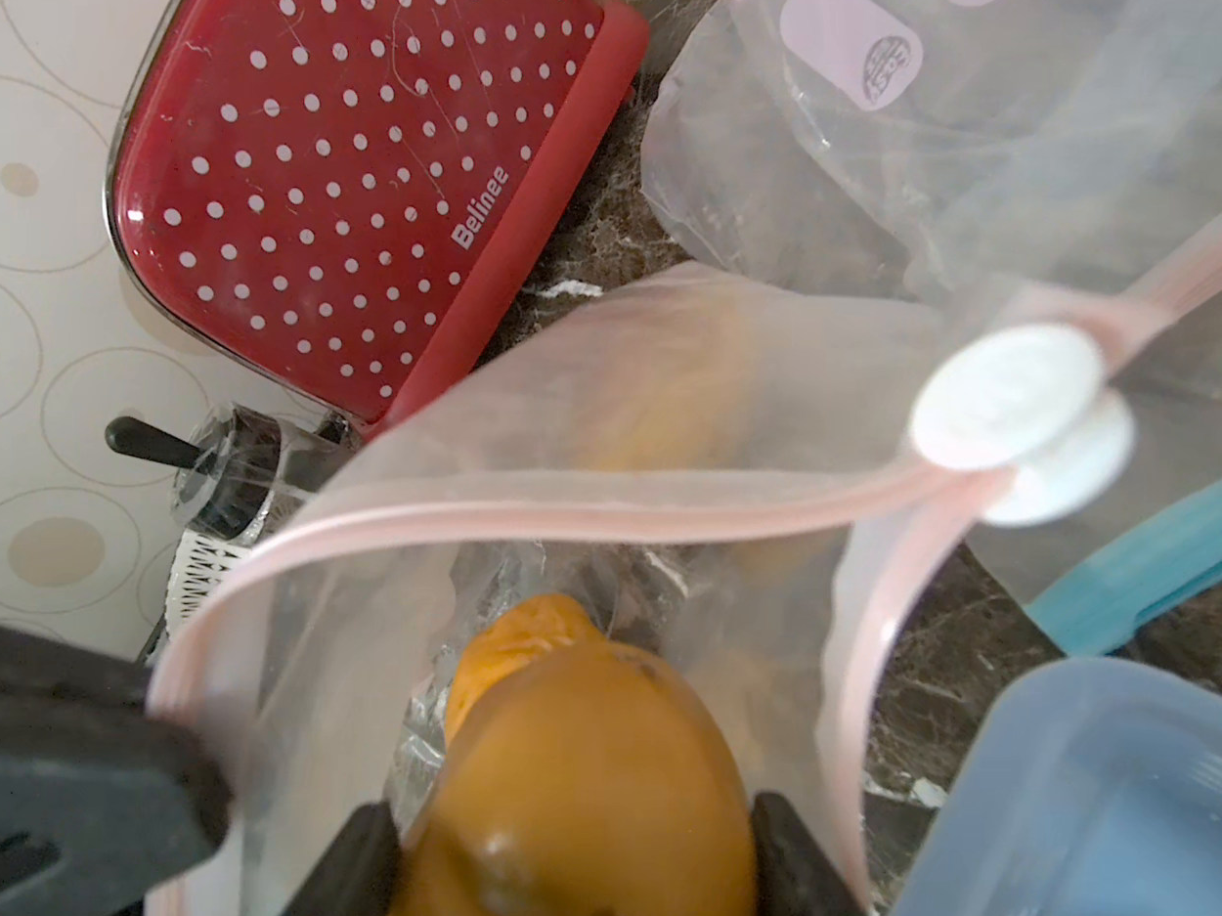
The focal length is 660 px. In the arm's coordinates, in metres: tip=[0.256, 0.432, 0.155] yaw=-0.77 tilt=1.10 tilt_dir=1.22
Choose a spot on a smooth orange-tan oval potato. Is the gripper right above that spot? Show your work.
Smooth orange-tan oval potato: at (579, 894)
Spot straight below the gripper: (574, 836)
Offset right in the image ≈ 0.016 m
Offset up in the image ≈ -0.005 m
Image right, in the arm's axes = (cos(yaw), sin(yaw)) = (cos(-0.77), sin(-0.77)) = (0.718, -0.696)
Image up, in the arm's axes = (-sin(yaw), cos(yaw)) = (0.696, 0.718)
Move = offset right · image right + offset up · image up = 0.016 · (0.718, -0.696) + (-0.005) · (0.696, 0.718) = (0.008, -0.015) m
New position = tip + move = (0.256, 0.432) + (0.008, -0.015) = (0.264, 0.417) m
Length of the move = √(0.008² + (-0.015)²) = 0.017 m
Lined up (within 0.02 m)? 0.017 < 0.02, so yes
